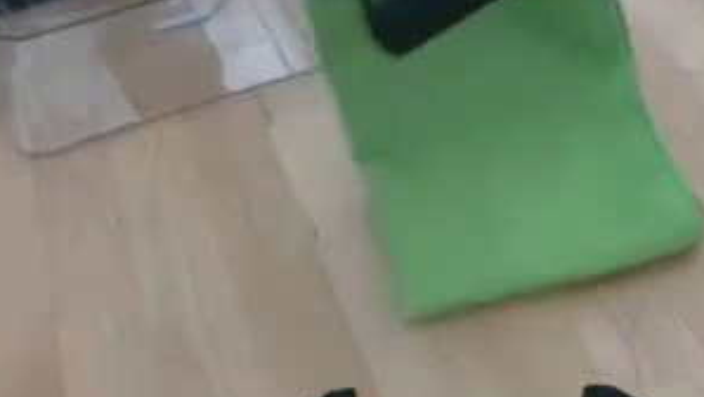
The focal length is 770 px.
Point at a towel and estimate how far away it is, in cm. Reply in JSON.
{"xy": [513, 142], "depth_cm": 38.4}
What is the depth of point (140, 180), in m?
0.442
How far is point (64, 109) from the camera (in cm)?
48.0
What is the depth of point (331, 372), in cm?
35.7
